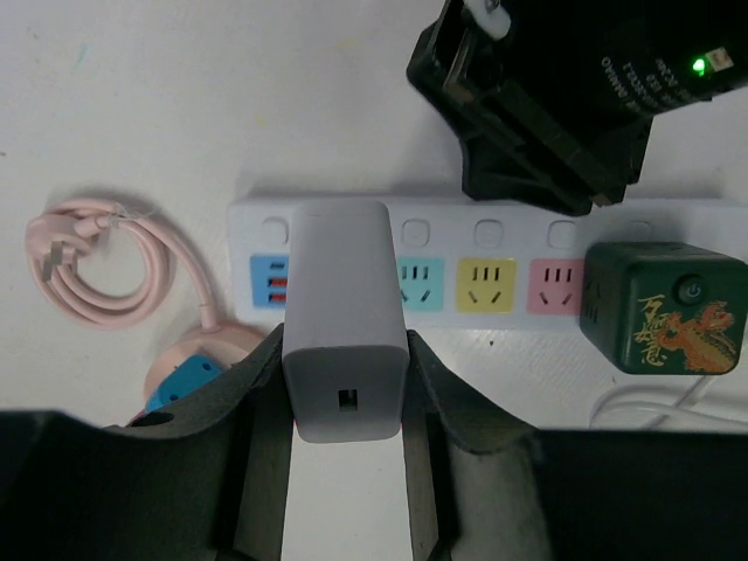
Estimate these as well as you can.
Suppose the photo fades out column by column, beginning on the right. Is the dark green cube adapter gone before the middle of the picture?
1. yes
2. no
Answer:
1
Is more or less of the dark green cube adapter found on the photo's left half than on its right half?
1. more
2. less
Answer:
2
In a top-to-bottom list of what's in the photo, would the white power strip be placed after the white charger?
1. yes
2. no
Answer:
2
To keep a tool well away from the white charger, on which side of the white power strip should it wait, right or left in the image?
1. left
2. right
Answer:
2
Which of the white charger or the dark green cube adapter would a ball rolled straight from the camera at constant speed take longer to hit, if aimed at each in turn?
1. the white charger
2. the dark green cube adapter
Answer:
2
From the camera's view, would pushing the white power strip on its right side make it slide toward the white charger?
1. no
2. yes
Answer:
2
